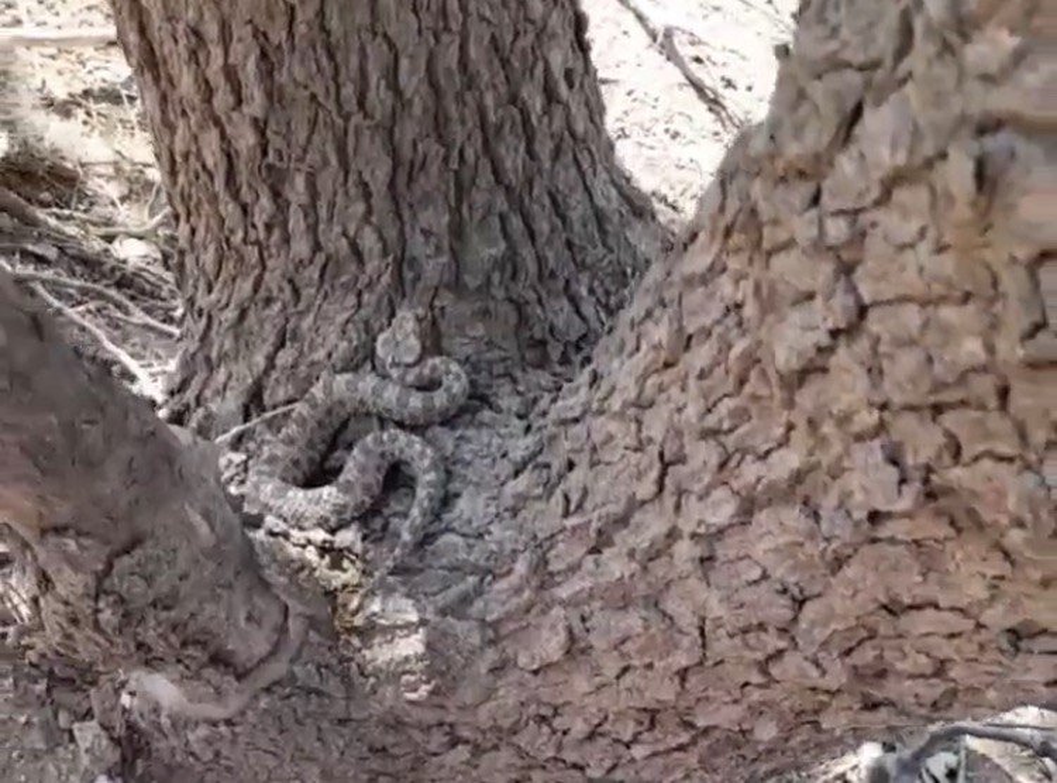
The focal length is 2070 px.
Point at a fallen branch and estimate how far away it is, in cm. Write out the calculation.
Pixel: (102, 292)
Edges: (9, 270), (179, 330)
Span in pixels = √((179 - 9)² + (330 - 270)²) = 180 px
Actual span ≈ 18.0 cm
Distance from the camera = focal length × actual span / span in pixels = 2070 × 18.0 / 180 = 207.0 cm
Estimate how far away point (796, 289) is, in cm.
120.7
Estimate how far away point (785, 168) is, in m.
1.186
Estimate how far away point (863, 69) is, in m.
1.126
